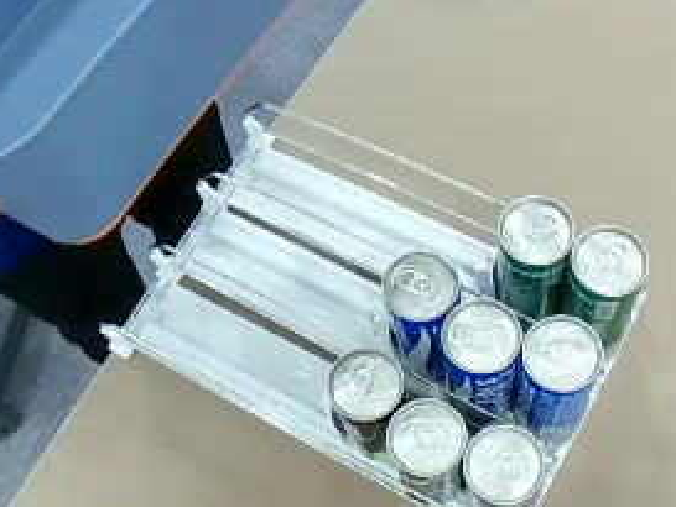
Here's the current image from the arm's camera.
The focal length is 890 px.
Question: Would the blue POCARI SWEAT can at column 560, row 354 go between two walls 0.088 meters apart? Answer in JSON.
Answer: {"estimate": true}

